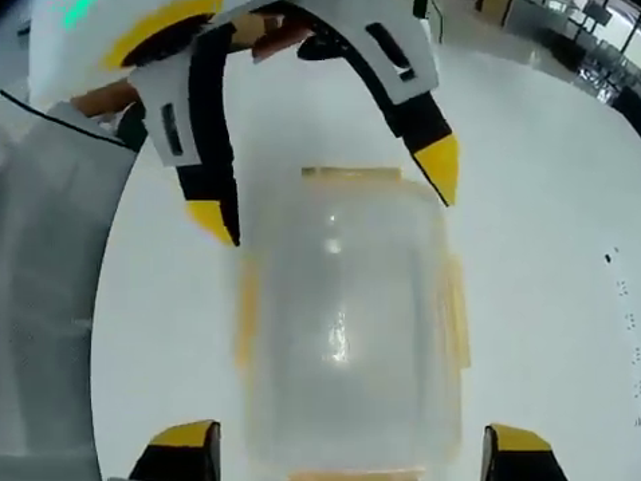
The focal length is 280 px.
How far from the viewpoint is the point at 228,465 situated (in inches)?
6.09

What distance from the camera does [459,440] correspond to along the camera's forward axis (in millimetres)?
150

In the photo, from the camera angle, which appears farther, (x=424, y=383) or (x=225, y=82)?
(x=225, y=82)

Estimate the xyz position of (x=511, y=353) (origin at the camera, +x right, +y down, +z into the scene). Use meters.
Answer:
(0.155, 0.086, 0.177)

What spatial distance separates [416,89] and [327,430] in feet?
0.682

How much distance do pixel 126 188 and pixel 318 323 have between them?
303 mm

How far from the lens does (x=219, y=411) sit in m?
0.176

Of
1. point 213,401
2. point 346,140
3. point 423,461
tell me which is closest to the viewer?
point 423,461

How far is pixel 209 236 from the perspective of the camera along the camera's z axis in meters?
0.250

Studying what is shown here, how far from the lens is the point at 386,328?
198 millimetres

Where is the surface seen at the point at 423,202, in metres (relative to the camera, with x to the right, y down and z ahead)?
(0.094, -0.037, 0.249)

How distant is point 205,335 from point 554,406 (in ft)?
1.010

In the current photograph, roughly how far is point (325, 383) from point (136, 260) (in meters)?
0.222

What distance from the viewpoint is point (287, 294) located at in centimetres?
21.7

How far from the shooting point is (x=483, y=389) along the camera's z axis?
0.167 meters

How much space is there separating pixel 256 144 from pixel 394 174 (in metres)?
0.155

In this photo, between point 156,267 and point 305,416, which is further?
point 156,267

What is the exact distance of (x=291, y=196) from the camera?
0.262 m

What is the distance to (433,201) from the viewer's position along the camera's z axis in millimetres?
249

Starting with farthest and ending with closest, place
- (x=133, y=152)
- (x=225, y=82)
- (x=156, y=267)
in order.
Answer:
(x=225, y=82) → (x=133, y=152) → (x=156, y=267)

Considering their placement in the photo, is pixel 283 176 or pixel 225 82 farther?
pixel 225 82

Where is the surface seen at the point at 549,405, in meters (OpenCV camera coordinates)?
(0.195, 0.132, 0.149)

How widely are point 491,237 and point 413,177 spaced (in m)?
0.095
